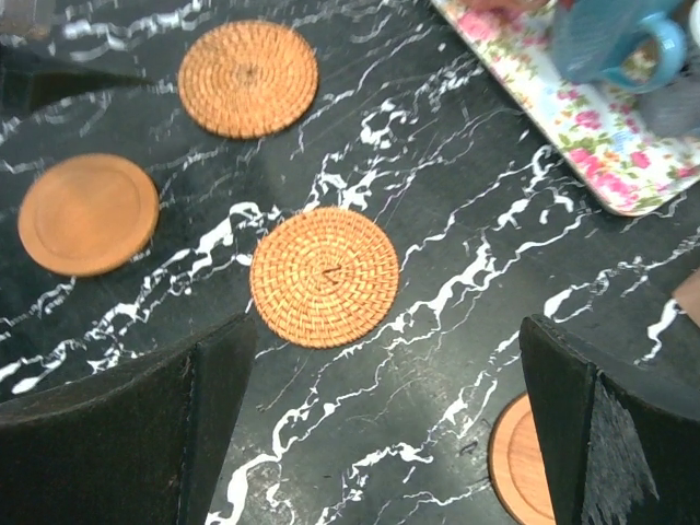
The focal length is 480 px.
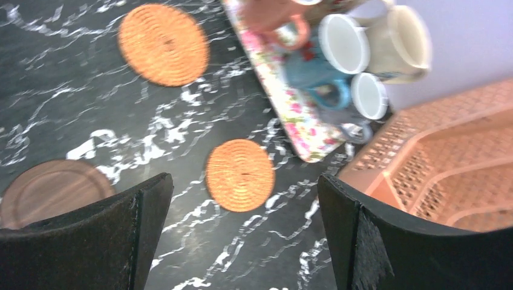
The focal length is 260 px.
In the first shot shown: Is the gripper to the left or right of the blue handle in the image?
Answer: left
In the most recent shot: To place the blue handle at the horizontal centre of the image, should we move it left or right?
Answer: left
